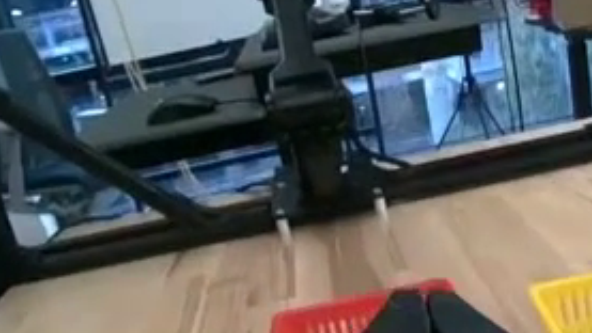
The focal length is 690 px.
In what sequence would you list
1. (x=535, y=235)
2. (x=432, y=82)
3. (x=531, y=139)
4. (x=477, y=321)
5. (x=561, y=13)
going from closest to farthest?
(x=477, y=321)
(x=535, y=235)
(x=531, y=139)
(x=561, y=13)
(x=432, y=82)

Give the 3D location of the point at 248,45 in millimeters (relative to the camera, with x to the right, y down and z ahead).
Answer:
(-88, -238, 1404)

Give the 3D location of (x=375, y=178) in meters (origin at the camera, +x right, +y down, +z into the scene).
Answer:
(0.091, 0.013, 0.774)

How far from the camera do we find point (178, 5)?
10.806ft

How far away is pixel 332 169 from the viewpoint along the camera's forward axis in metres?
0.756

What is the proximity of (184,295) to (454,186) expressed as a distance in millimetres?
317

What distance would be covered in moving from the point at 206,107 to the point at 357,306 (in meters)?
0.824

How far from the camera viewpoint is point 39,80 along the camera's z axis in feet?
10.088

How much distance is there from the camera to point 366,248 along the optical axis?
662 millimetres

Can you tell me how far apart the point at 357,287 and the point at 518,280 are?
13.4 cm

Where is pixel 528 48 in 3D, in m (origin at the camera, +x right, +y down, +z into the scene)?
(1.182, -0.599, 3.428)

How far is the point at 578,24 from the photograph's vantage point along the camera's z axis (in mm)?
2325

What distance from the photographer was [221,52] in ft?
11.027

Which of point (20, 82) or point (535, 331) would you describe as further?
point (20, 82)

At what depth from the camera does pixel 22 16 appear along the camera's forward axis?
3631 mm

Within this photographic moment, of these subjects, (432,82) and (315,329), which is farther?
(432,82)

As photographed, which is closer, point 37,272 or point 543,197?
point 543,197

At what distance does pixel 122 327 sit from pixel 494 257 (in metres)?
0.326

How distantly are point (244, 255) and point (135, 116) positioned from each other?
0.702 meters

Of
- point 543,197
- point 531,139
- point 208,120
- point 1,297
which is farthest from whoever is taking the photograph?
point 208,120

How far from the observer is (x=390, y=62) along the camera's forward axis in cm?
116.4

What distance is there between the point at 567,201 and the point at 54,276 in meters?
0.551

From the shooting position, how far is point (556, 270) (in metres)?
0.528
